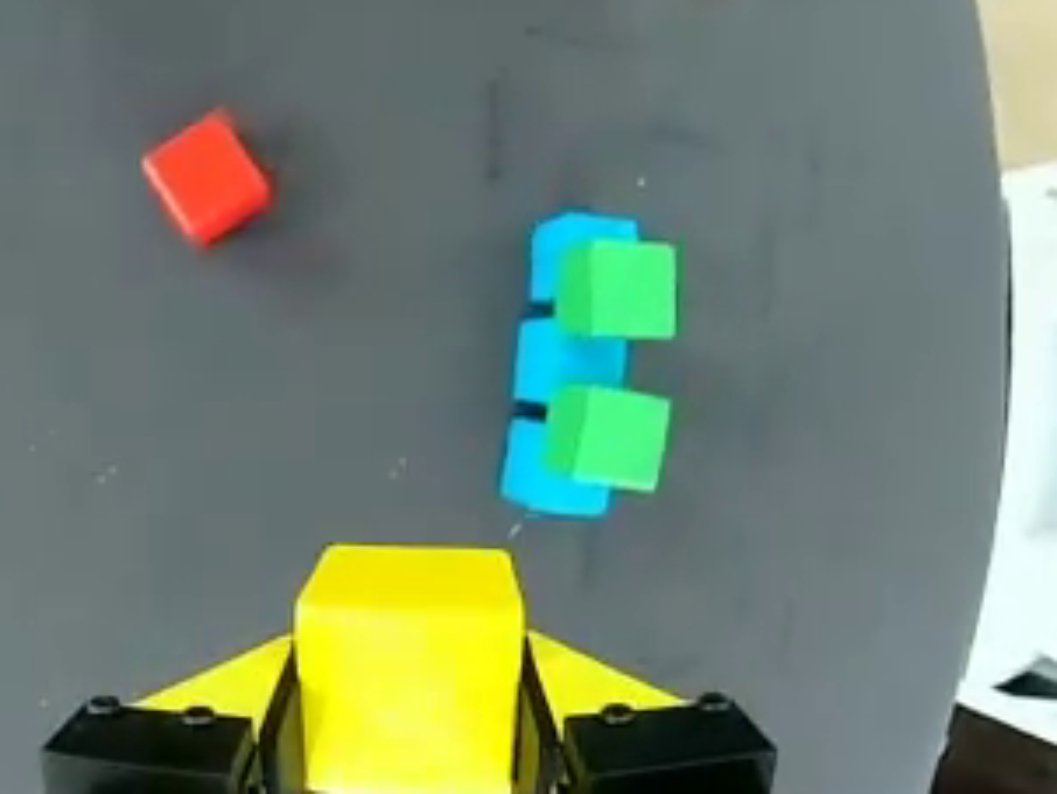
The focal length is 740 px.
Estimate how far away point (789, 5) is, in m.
0.308
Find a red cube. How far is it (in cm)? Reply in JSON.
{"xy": [208, 176], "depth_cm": 21.8}
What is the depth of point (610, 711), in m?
0.079
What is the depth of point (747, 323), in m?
0.303
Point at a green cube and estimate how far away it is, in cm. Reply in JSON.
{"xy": [603, 435], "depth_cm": 22.2}
